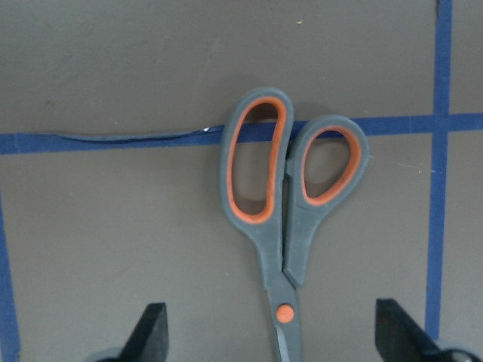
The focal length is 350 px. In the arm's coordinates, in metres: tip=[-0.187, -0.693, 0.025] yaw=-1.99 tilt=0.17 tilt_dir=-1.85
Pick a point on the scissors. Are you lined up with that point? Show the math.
Scissors: pixel (282, 243)
Spot straight below the gripper: (254, 280)
Offset right in the image ~ 0.016 m
Offset up in the image ~ 0.021 m
Image right, in the arm's axes = (cos(yaw), sin(yaw)) = (cos(-1.99), sin(-1.99)) = (-0.407, -0.913)
Image up, in the arm's axes = (-sin(yaw), cos(yaw)) = (0.913, -0.407)
Move = offset right * image right + offset up * image up = 0.016 * (-0.407, -0.913) + 0.021 * (0.913, -0.407) = (0.013, -0.023) m
Target = tip + move = (-0.187, -0.693) + (0.013, -0.023) = (-0.174, -0.716) m
Length of the move = sqrt(0.013**2 + (-0.023)**2) = 0.026 m
Lined up (within 0.02 m)? 0.026 >= 0.02, so no
